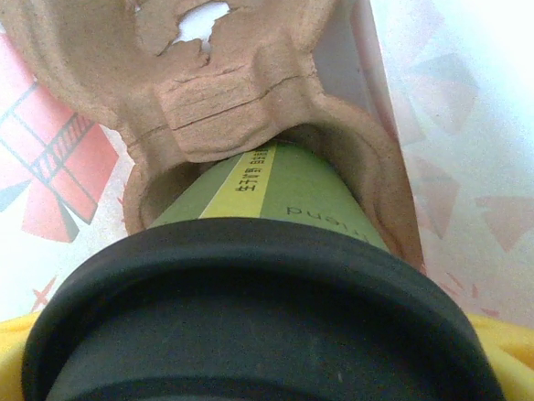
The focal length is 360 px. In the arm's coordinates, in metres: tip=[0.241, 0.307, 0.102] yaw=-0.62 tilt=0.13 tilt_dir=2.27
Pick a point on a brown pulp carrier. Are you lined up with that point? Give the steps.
Brown pulp carrier: pixel (197, 88)
Going straight down, the gripper lands at: (264, 184)
Error right in the image ≈ -0.022 m
Error up in the image ≈ 0.050 m
Image right, in the arm's axes = (cos(yaw), sin(yaw)) = (cos(-0.62), sin(-0.62)) = (0.814, -0.581)
Image up, in the arm's axes = (-sin(yaw), cos(yaw)) = (0.581, 0.814)
Move = error right · image right + error up · image up = -0.022 · (0.814, -0.581) + 0.050 · (0.581, 0.814) = (0.011, 0.053) m
Target = tip + move = (0.241, 0.307) + (0.011, 0.053) = (0.252, 0.360) m
Distance to move = √(0.011² + 0.053²) = 0.054 m
Lined up (within 0.02 m)? 0.054 ≥ 0.02, so no
